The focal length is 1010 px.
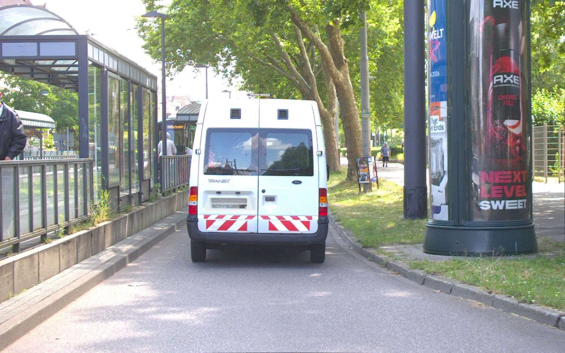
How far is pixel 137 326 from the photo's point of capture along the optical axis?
899 centimetres

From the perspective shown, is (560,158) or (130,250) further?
(560,158)

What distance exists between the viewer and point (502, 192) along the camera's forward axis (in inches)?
555

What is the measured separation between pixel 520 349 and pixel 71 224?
21.2 feet

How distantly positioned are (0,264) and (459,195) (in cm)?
704

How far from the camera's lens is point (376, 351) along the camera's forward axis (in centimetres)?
786

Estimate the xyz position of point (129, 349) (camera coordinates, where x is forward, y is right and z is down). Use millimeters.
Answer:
(8005, -1195, 1394)

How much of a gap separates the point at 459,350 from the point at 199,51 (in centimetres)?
5145

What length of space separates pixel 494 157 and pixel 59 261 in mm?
6263

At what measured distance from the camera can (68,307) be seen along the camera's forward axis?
32.2 feet

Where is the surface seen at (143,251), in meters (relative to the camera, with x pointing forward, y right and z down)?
(14.91, -2.03, 1.15)

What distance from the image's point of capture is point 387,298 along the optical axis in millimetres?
10855

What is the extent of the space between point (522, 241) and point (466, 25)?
3118 millimetres

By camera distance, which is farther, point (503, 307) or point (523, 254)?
point (523, 254)

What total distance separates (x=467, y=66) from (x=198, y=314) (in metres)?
6.21

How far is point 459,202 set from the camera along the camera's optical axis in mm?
14235

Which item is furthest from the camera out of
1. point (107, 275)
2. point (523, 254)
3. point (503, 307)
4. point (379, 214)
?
point (379, 214)

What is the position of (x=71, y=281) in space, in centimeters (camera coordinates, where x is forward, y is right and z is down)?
(1119, -232, 120)

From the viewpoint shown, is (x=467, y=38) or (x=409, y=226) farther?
(x=409, y=226)

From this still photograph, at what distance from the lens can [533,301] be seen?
964cm

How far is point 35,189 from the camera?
35.9ft

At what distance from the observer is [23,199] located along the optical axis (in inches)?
409

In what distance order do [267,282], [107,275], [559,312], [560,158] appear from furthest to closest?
[560,158]
[267,282]
[107,275]
[559,312]
